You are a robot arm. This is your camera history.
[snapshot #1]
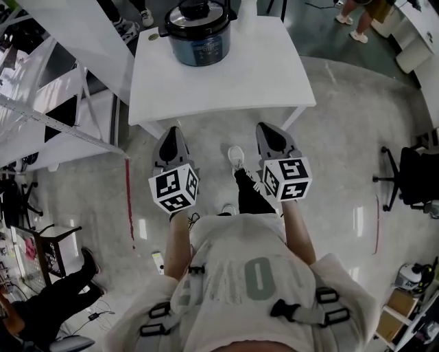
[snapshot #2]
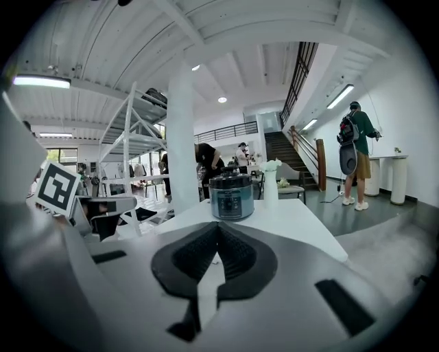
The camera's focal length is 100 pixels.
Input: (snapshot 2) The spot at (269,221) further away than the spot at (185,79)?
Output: no
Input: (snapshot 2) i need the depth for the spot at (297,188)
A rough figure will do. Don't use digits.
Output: one hundred three centimetres
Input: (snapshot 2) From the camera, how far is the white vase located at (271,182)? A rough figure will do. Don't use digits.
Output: sixty centimetres
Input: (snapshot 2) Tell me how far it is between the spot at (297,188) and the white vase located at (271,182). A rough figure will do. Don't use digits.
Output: seventy-four centimetres
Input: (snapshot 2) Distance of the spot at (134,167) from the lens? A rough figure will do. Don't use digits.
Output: four hundred fifty-five centimetres
